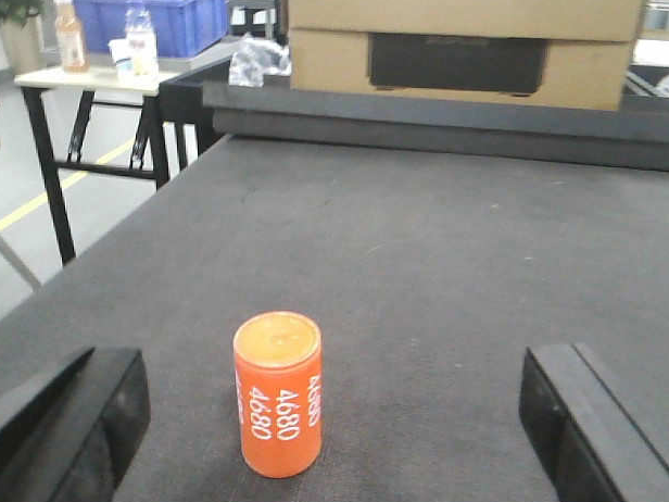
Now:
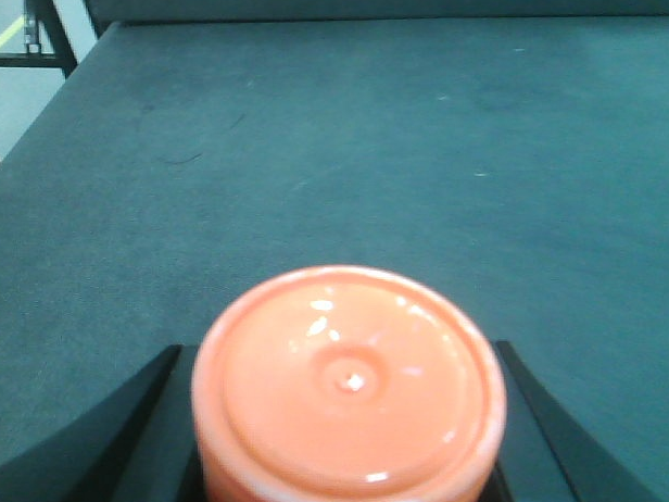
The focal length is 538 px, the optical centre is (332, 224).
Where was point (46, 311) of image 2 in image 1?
[166, 305]
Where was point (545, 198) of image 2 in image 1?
[585, 279]
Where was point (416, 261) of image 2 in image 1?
[473, 307]
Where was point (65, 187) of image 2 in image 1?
[183, 231]
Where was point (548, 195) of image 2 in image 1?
[587, 277]
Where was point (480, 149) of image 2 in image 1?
[527, 241]
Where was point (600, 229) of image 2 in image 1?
[632, 304]
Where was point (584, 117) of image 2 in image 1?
[617, 231]
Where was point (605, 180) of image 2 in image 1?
[636, 273]
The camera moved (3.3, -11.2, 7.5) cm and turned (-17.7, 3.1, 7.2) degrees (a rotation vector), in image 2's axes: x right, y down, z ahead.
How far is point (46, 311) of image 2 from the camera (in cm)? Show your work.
Same point in image 1: (166, 305)
Lens distortion: small
Without the rotation = (166, 305) rotated by (17.7, -3.1, -7.2) degrees = (135, 160)
Disparity in y = 160 − 311 = -151 px
Pixels from centre = 160 − 224 = -64 px
Depth = (focal length × move down − pixels from centre × move ahead) ÷ disparity = (538 × (-11.2) − (-64) × 7.5) ÷ (-151) = (-6025.6 − (-480)) ÷ (-151) = -5545.6 ÷ (-151) = 36.7 cm
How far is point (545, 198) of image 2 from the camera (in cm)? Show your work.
Same point in image 1: (585, 279)
Lens distortion: small
Without the rotation = (585, 279) rotated by (17.7, -3.1, -7.2) degrees = (550, 81)
Disparity in y = 81 − 198 = -117 px
Pixels from centre = 81 − 224 = -143 px
Depth = (focal length × move down − pixels from centre × move ahead) ÷ disparity = (538 × (-11.2) − (-143) × 7.5) ÷ (-117) = (-6025.6 − (-1072.5)) ÷ (-117) = -4953.1 ÷ (-117) = 42.3 cm
